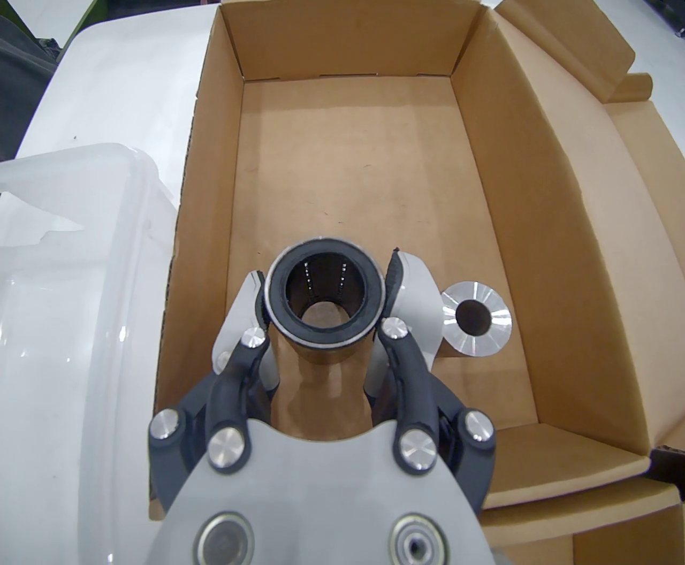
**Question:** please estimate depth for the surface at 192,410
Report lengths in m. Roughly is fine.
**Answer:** 0.07 meters

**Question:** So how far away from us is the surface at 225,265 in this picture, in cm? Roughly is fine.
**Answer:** 18 centimeters

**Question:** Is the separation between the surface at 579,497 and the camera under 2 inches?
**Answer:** Nope

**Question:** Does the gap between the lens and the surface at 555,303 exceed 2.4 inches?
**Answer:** Yep

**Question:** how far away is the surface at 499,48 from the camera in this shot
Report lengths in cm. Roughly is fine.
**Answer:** 18 centimeters

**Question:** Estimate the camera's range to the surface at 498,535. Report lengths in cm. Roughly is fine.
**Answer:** 9 centimeters

